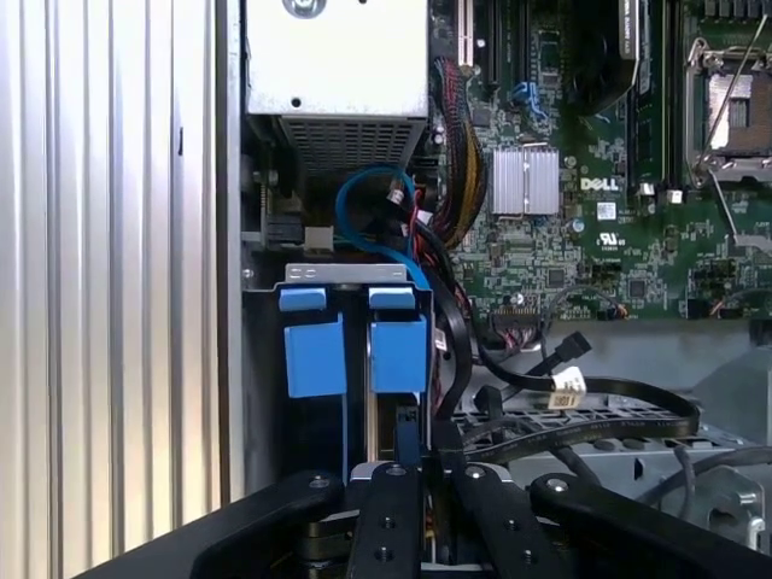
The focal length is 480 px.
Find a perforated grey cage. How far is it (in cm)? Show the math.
Pixel: (335, 66)
Edge pixels: (247, 88), (427, 88)
Apparent size = 427 - 247 = 180 px
Actual size ≈ 6.1 cm
Distance from the camera = focal length * actual size / apparent size = 480 * 6.1 / 180 = 16.3 cm
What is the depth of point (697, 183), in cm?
32.4
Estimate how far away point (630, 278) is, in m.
0.324
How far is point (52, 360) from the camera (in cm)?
31.3
